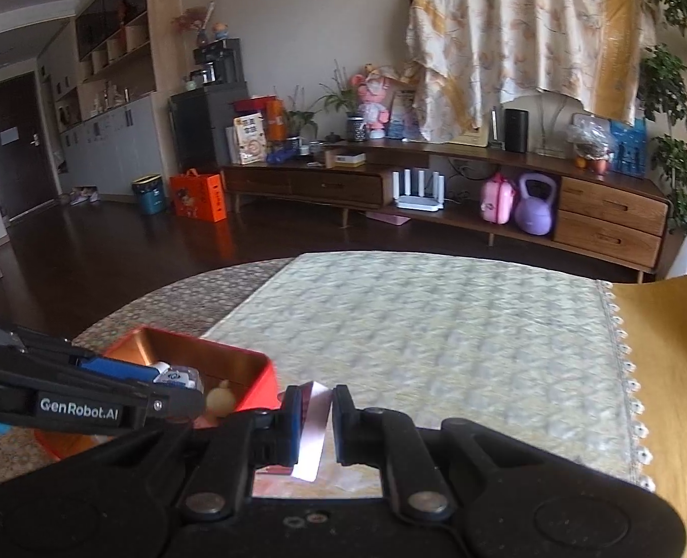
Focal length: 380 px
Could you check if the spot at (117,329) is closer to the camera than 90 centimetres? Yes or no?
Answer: Yes
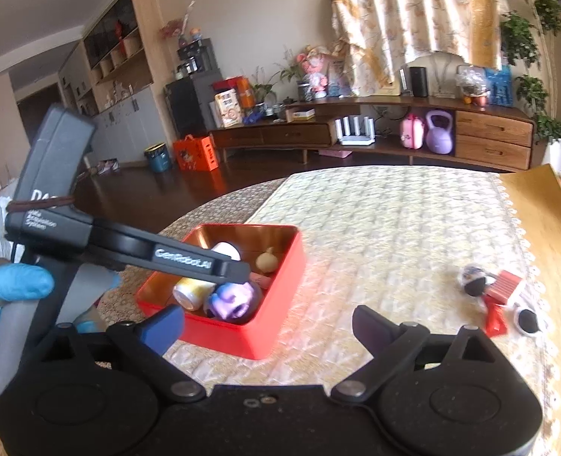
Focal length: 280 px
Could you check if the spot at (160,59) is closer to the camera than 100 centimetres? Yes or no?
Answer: No
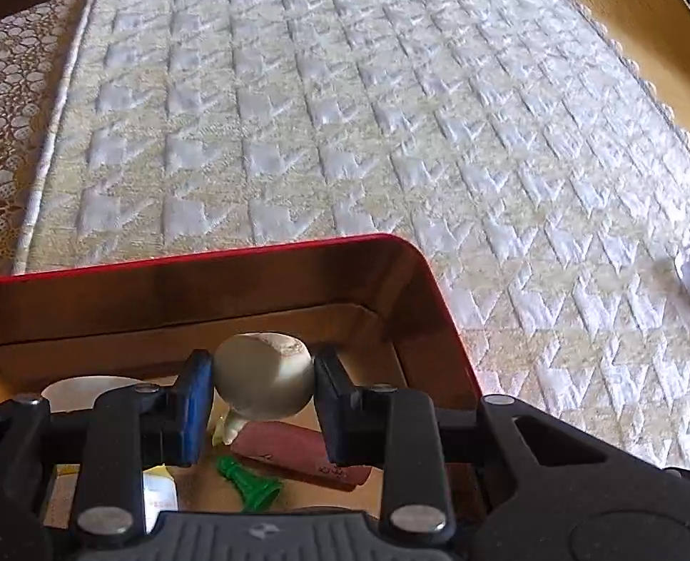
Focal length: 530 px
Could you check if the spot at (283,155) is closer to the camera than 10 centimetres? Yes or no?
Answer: No
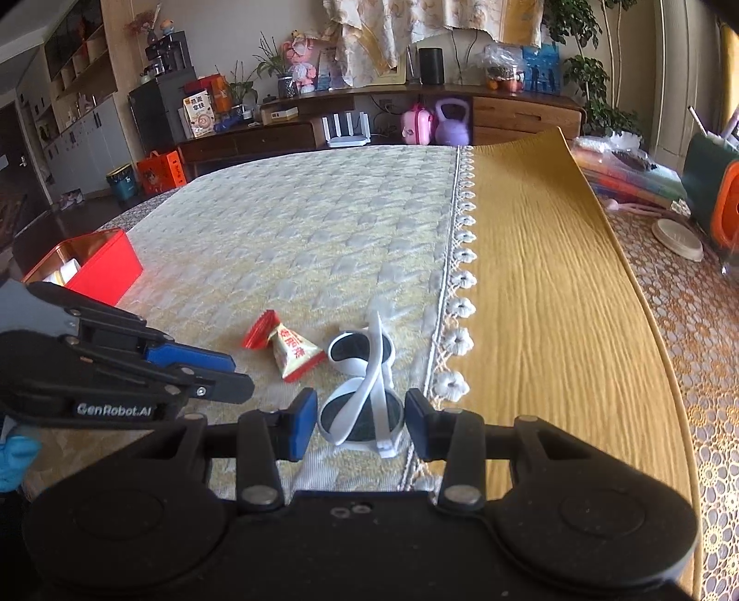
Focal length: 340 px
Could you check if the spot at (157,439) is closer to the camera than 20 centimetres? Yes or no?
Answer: Yes
